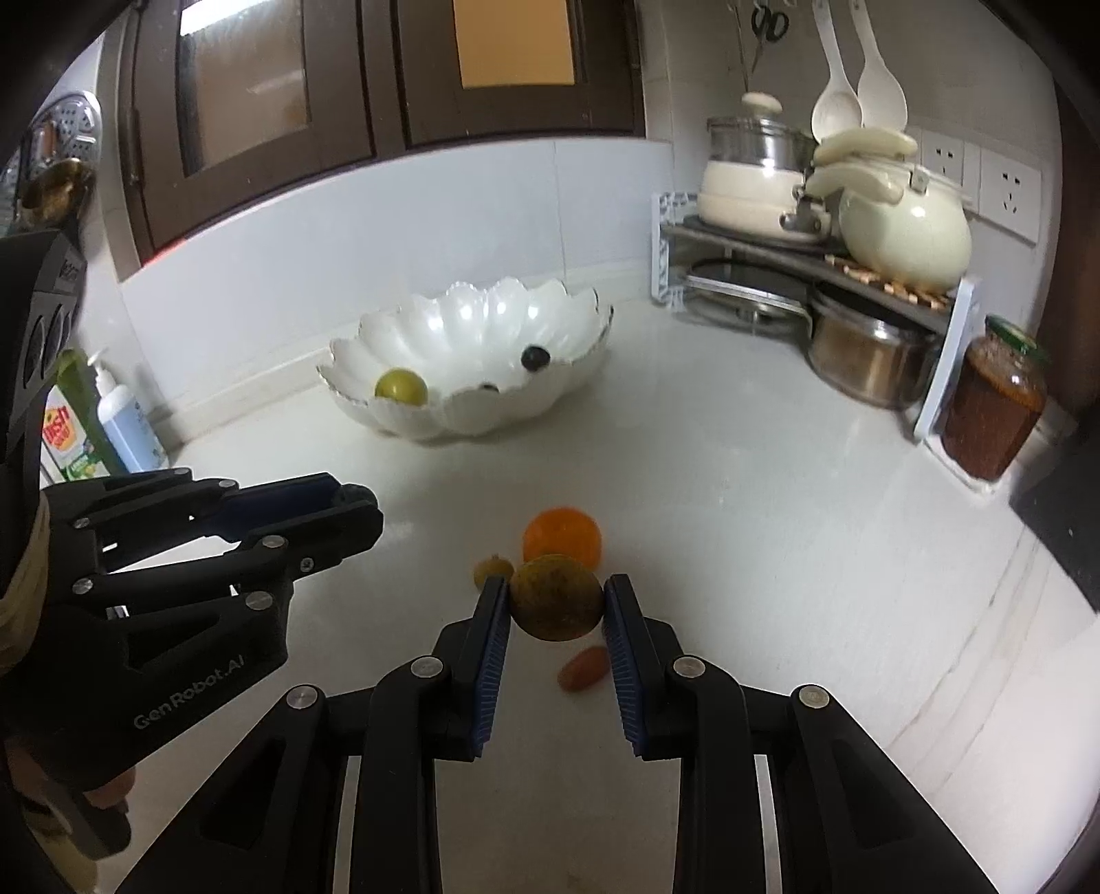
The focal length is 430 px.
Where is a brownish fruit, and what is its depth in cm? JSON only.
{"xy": [555, 600], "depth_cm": 11.1}
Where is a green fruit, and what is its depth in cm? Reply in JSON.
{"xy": [403, 386], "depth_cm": 34.1}
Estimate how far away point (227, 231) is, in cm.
31.9
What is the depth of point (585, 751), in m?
0.165
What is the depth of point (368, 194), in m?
0.376
